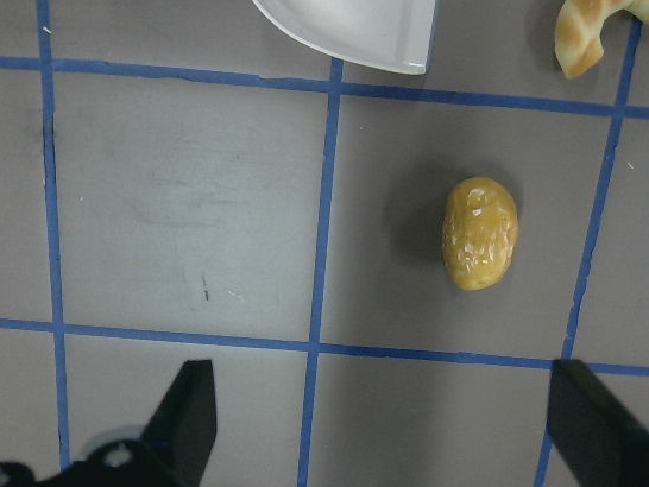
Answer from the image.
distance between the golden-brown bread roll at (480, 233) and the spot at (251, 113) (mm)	212
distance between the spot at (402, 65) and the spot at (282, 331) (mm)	249
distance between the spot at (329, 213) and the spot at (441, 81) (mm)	143
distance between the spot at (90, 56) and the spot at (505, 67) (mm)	340
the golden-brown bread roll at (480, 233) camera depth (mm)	430
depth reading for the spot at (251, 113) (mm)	461
